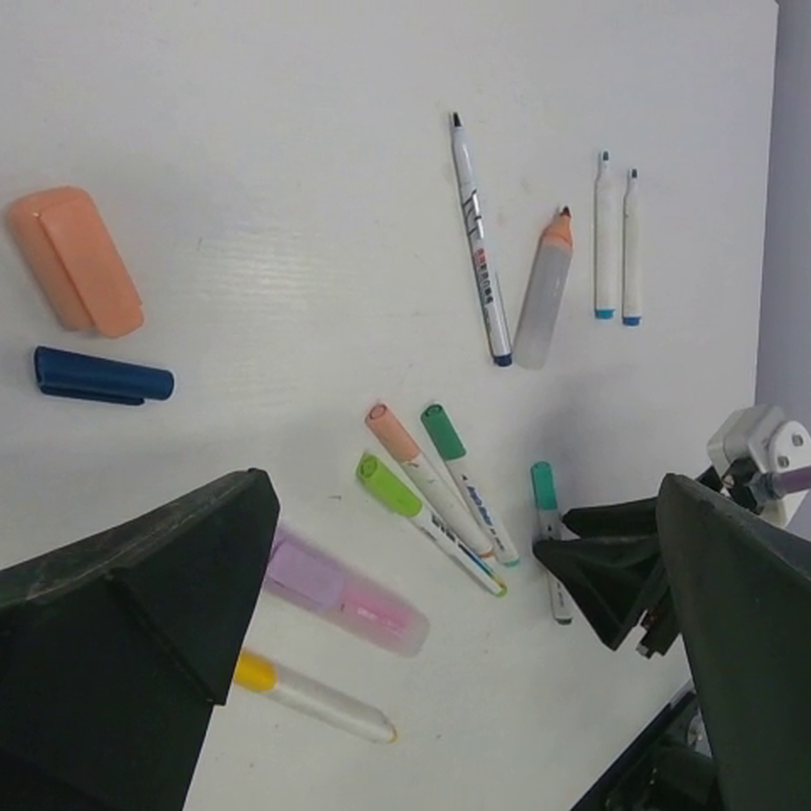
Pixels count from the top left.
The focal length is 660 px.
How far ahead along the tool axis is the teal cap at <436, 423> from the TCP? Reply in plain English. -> Something like 0.126 meters.
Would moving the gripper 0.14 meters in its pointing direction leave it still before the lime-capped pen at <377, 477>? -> No
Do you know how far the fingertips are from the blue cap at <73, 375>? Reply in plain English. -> That's about 0.136 meters.
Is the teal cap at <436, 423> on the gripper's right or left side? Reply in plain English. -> Hmm, left.
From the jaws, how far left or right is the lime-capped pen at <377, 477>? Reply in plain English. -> Something like 0.046 meters left.
